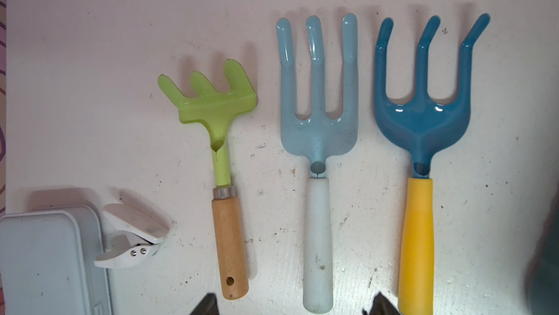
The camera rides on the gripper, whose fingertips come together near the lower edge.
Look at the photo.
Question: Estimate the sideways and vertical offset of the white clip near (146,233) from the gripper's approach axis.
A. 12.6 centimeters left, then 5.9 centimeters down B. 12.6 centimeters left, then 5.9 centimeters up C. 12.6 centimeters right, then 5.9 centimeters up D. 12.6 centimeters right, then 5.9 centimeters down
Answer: A

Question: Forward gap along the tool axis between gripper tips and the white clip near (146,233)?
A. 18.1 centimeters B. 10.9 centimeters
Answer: B

